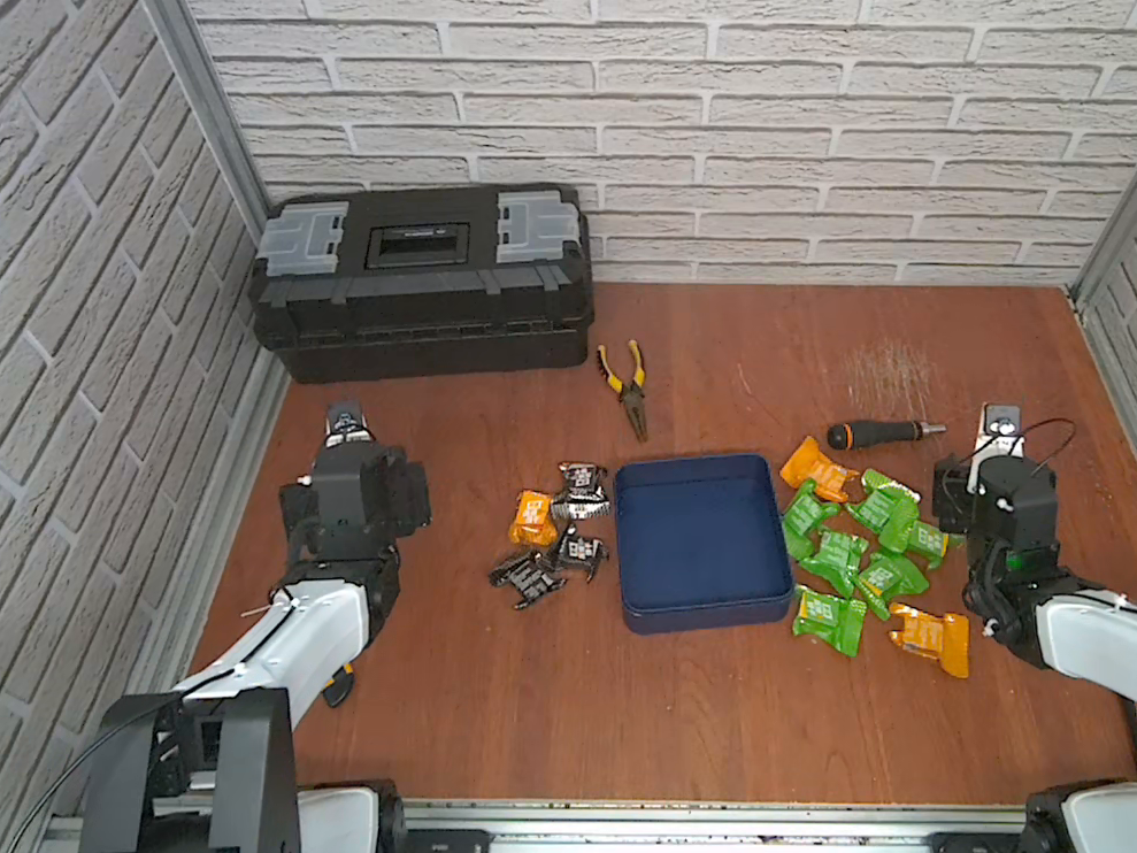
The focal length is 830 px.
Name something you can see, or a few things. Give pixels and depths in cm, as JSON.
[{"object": "black toolbox grey latches", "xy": [443, 278], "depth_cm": 99.9}]
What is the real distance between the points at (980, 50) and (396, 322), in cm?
77.5
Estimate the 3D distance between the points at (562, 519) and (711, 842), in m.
0.364
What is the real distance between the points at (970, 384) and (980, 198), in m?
0.260
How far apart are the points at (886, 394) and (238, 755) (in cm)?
87.8
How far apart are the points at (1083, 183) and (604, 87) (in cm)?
66.3
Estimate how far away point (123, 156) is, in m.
0.872
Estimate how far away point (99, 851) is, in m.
0.420
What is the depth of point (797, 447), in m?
1.037
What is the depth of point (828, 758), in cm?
82.9
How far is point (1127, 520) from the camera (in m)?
0.999
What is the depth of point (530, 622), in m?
0.914
